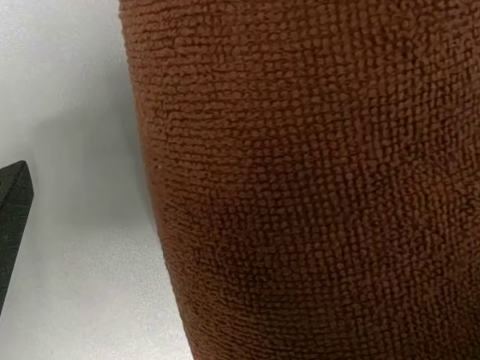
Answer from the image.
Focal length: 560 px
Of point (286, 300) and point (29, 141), point (286, 300) is higher.
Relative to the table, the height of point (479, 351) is 2.6 inches.
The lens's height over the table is 5.5 inches.
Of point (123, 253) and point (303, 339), point (123, 253) is lower.
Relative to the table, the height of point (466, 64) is 2.6 inches.
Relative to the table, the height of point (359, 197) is 2.6 inches.
